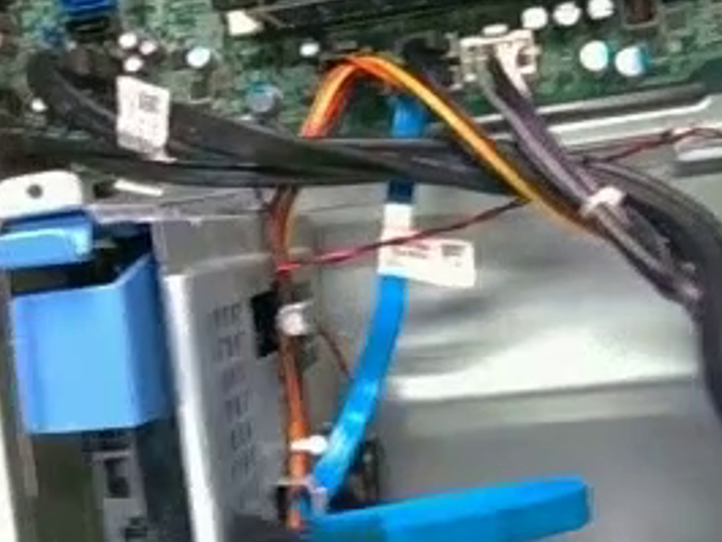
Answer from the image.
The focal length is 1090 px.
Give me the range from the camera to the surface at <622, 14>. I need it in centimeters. Approximately 30.6 cm
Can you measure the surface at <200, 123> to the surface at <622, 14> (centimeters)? Approximately 12.5 cm
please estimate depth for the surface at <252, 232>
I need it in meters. Approximately 0.269 m
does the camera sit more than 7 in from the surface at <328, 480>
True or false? True
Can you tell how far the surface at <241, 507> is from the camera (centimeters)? Approximately 22.6 cm
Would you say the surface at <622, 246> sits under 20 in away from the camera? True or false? True
